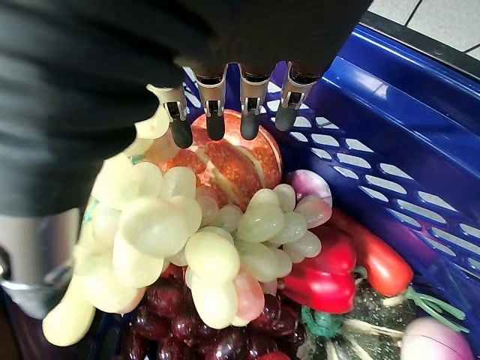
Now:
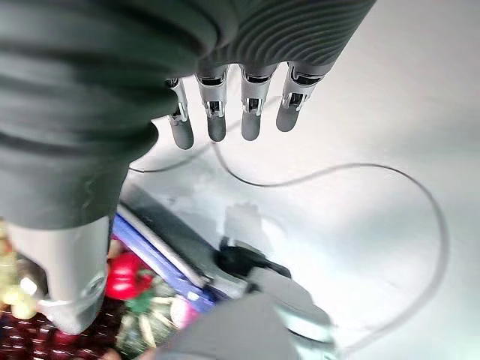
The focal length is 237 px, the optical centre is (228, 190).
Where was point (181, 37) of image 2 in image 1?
on the gripper
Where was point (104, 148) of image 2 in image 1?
on the gripper
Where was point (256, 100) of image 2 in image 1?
on the gripper
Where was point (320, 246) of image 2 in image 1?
out of view
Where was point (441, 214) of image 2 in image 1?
out of view
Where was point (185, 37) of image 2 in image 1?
on the gripper
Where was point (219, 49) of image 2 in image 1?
on the gripper
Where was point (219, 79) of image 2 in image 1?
on the gripper
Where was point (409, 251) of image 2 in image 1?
out of view
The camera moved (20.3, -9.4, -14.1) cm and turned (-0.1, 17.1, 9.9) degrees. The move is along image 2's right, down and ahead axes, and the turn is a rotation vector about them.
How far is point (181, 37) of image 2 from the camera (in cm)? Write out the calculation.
Match in image 1: it moves with the camera, so can't triangulate
Depth: about 5.0 cm
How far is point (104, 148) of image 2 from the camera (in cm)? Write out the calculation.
Match in image 1: it moves with the camera, so can't triangulate
Depth: about 5.7 cm
